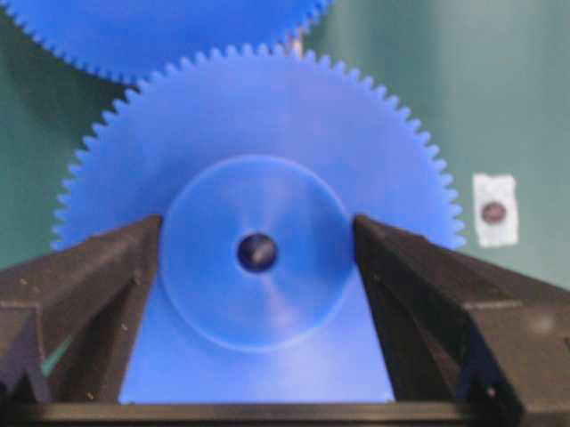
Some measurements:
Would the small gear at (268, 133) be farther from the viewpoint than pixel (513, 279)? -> yep
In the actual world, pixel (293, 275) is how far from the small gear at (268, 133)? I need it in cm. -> Just about 4.0 centimetres.
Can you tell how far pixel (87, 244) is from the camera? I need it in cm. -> I'd estimate 13.5 centimetres.
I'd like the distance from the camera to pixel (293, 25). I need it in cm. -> It's 17.8 centimetres away.
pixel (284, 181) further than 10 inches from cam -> nope
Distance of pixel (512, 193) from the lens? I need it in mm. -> Maybe 229 millimetres.
